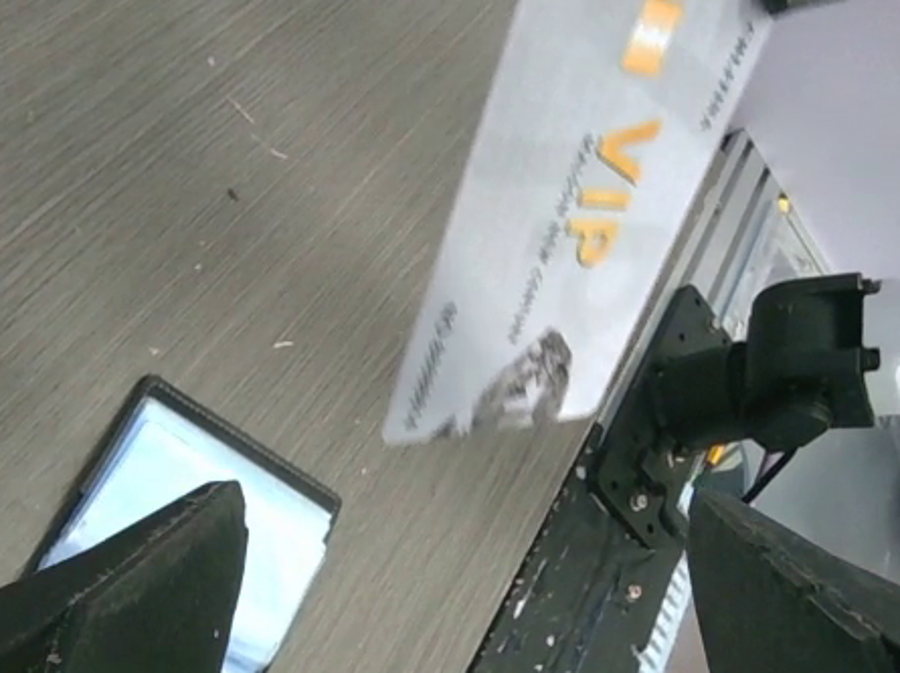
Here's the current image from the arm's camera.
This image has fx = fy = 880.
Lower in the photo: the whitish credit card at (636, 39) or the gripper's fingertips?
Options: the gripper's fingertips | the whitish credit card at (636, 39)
the gripper's fingertips
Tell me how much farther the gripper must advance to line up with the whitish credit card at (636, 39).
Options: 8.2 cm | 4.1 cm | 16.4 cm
4.1 cm
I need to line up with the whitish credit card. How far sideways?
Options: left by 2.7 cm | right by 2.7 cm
right by 2.7 cm
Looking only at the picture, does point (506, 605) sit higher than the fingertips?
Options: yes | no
no
